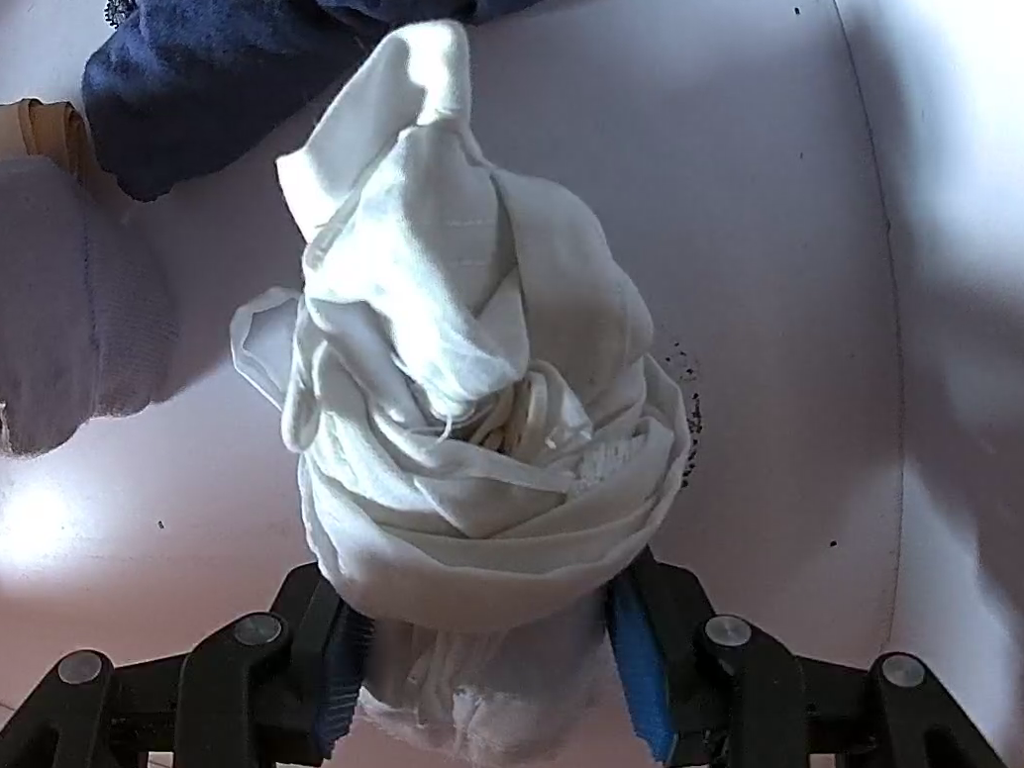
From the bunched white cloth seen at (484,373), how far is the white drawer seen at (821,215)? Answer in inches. 5.0
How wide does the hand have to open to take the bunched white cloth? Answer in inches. 2.3
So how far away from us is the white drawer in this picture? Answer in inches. 6.0
